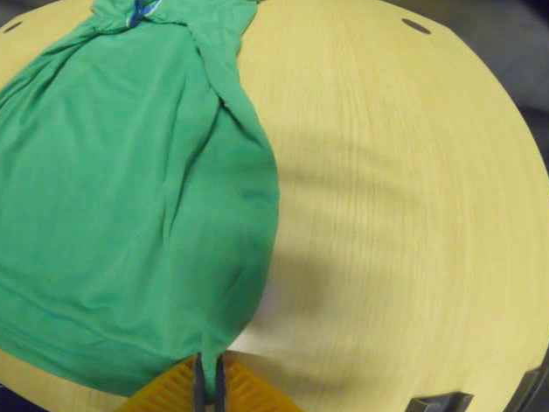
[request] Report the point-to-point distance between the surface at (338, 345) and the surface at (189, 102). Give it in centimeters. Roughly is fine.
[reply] They're about 20 centimeters apart.
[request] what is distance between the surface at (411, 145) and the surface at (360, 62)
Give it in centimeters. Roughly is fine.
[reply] Just about 12 centimeters.
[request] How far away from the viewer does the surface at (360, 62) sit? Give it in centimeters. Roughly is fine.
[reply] I'd estimate 24 centimeters.
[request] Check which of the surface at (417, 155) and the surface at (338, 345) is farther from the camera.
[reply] The surface at (417, 155) is further away.
